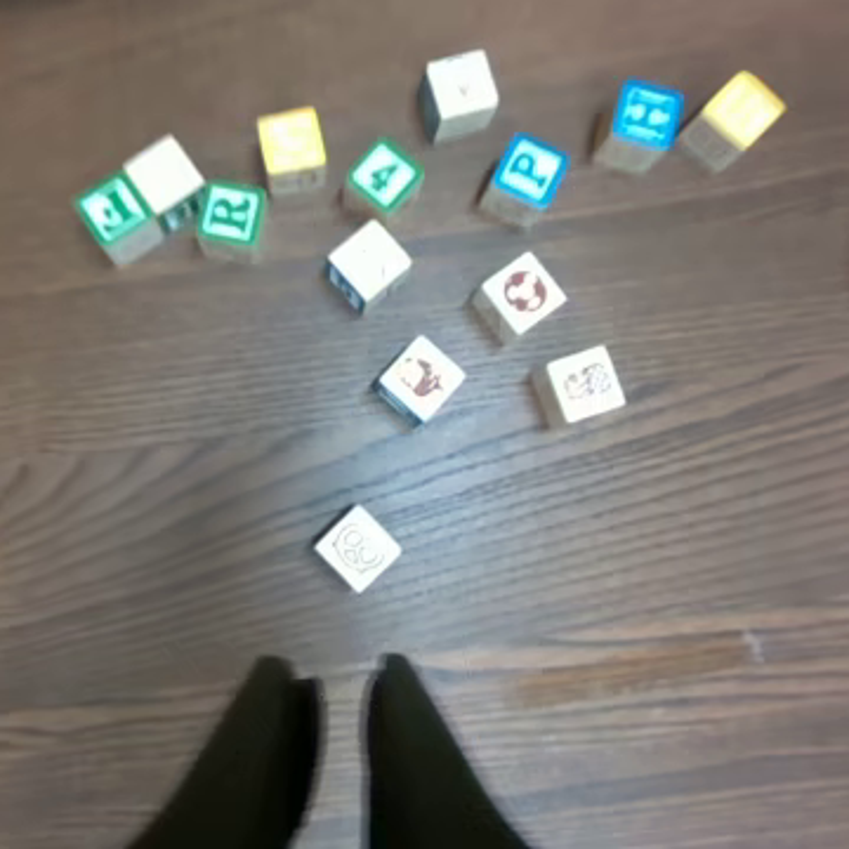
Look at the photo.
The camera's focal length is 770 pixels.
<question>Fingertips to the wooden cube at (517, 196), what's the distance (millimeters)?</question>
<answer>Approximately 334mm.</answer>
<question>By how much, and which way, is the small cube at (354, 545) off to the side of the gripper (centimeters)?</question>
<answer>Right 2.0cm.</answer>
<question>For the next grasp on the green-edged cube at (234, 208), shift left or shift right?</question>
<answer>Left.</answer>
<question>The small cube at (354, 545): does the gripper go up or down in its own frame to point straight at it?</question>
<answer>Down.</answer>
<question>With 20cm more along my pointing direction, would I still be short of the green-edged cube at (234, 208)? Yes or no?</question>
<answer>Yes.</answer>
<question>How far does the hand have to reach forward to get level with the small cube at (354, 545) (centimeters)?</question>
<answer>Approximately 22.6cm.</answer>
